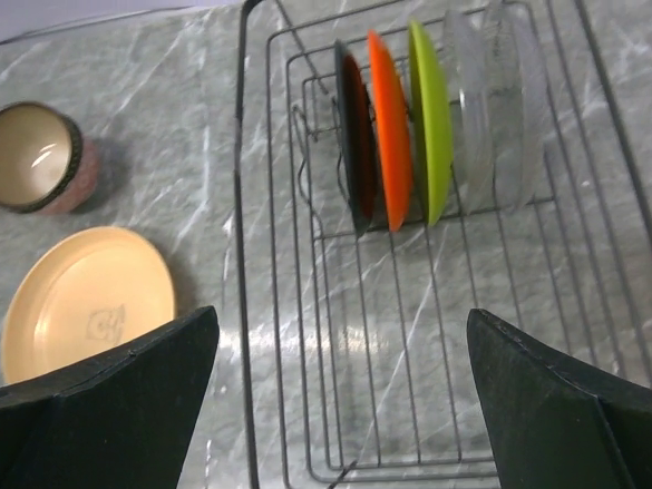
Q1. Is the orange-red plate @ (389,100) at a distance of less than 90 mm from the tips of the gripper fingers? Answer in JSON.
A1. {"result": false}

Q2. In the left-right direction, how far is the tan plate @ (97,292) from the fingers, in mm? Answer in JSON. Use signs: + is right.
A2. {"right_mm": -266}

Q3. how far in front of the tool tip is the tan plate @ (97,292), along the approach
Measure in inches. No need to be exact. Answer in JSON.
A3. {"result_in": 7}

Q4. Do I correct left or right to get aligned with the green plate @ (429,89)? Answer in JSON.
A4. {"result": "right"}

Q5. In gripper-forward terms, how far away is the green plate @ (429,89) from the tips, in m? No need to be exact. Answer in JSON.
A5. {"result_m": 0.17}

